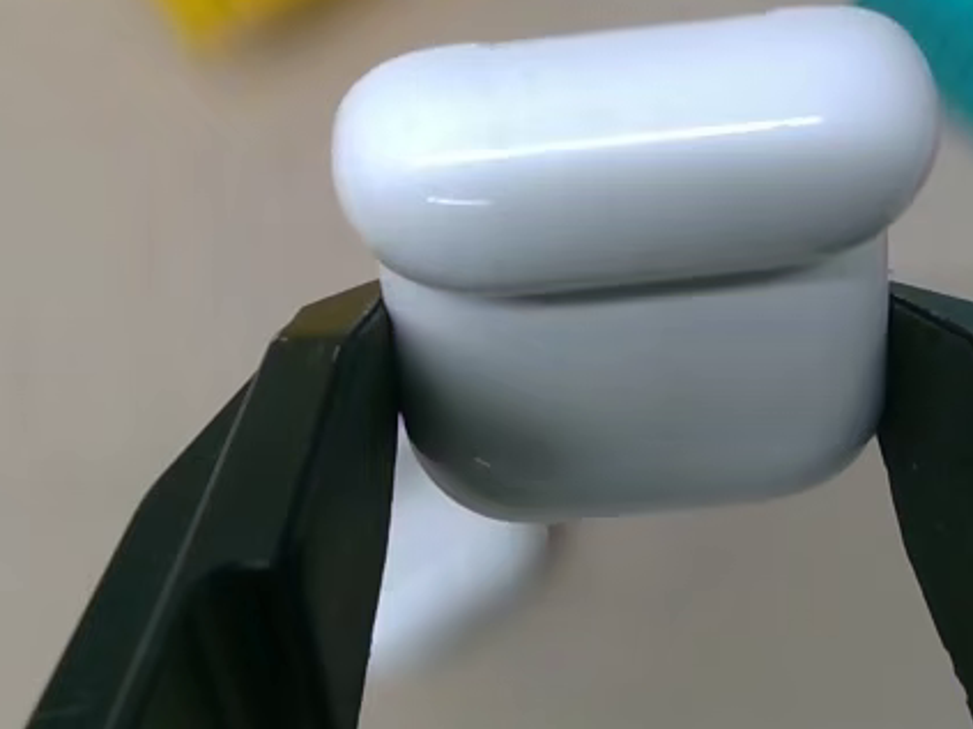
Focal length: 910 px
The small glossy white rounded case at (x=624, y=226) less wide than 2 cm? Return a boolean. false
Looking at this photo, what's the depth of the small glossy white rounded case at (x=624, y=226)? The depth of the small glossy white rounded case at (x=624, y=226) is 0.075 m.
